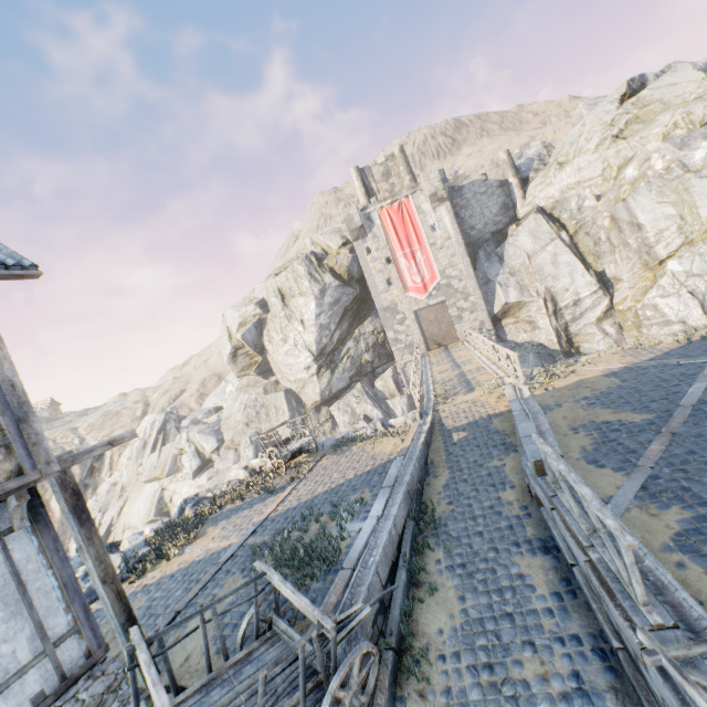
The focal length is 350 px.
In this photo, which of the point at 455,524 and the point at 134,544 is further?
the point at 134,544

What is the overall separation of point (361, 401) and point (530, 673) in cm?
2762

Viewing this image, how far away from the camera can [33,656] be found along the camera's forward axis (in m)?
4.95

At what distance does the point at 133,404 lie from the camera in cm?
6394

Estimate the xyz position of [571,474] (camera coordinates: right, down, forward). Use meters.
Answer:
(3.35, 1.86, 5.43)

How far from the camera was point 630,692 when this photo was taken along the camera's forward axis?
16.4ft

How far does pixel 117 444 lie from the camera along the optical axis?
662 cm

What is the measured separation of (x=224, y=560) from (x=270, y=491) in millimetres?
3490

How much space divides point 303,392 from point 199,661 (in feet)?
97.9

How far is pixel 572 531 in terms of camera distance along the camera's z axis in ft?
19.2

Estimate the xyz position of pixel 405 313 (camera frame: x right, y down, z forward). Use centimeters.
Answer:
(481, -370, 3244)

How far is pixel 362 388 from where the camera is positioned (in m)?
34.0

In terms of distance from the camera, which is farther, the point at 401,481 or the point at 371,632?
the point at 401,481

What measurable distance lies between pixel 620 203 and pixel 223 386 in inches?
1887

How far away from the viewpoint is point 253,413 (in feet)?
121

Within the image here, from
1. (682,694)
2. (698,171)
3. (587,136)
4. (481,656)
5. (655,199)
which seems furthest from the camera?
(587,136)

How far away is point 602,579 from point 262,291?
3864 centimetres

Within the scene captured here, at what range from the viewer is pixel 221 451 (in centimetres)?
3538

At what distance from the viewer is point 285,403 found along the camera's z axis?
35.5 m

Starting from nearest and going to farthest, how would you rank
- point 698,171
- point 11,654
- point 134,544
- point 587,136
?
point 11,654 < point 134,544 < point 698,171 < point 587,136

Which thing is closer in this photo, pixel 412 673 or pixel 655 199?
pixel 412 673

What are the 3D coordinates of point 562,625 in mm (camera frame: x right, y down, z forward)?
(3581, 4658, 6047)

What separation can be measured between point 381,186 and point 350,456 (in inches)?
1236
